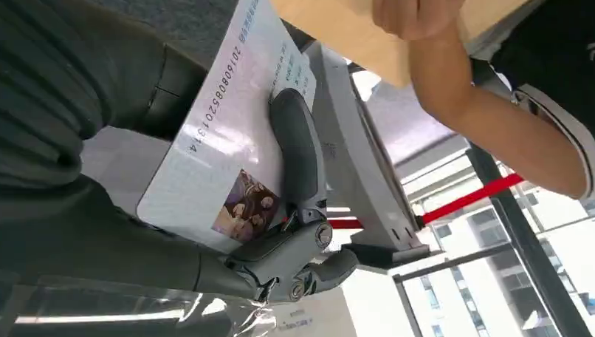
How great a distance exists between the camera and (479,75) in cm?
82.5

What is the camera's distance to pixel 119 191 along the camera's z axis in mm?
2476

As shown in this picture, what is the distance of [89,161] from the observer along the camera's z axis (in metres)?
1.982

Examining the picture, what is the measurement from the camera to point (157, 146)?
2081 millimetres

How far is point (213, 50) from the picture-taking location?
1.433m

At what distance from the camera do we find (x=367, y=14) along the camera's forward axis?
16.71 inches

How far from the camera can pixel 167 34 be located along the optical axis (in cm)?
127.4

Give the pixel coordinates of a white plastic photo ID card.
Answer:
(230, 137)

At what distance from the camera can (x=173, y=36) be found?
129.2cm
